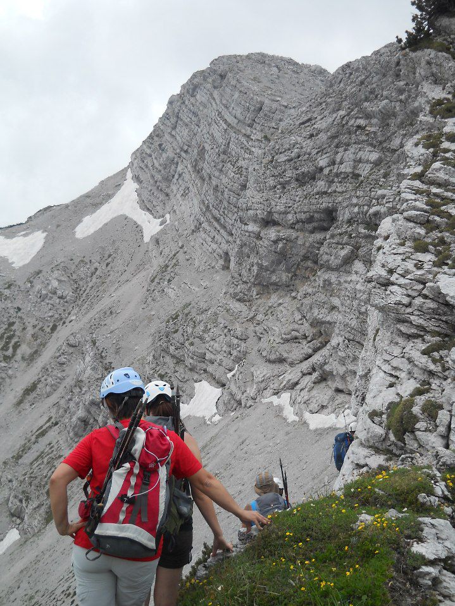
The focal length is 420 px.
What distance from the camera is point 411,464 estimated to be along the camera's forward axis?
29.1 ft

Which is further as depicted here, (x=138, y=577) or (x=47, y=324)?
(x=47, y=324)

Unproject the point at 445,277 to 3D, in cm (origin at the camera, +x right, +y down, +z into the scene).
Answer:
(684, -82, 1305)

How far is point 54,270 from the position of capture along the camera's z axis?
78.6 m

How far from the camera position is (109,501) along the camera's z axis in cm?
388

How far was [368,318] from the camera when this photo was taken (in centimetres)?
2364

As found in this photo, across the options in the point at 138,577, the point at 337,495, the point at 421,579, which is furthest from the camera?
the point at 337,495

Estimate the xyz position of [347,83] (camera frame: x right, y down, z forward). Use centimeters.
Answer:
(1072, -1957, 3703)

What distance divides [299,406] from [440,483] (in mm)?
19149

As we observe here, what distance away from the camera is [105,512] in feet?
12.7

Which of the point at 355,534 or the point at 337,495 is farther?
the point at 337,495

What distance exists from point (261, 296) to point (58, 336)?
43833 mm

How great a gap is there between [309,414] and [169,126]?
212 ft

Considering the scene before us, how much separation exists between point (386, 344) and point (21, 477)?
4769 cm

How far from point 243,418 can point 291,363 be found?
552 cm

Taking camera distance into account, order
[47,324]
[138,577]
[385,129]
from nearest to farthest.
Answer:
1. [138,577]
2. [385,129]
3. [47,324]

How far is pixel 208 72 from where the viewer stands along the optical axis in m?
63.7

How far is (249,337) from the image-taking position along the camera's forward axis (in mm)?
37719

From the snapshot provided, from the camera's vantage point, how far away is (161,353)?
4575 cm

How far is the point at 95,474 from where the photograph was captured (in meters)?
4.17

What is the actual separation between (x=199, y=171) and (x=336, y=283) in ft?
122

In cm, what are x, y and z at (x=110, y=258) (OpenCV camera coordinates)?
(-2132, -807, 7569)

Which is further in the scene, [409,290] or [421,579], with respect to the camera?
[409,290]
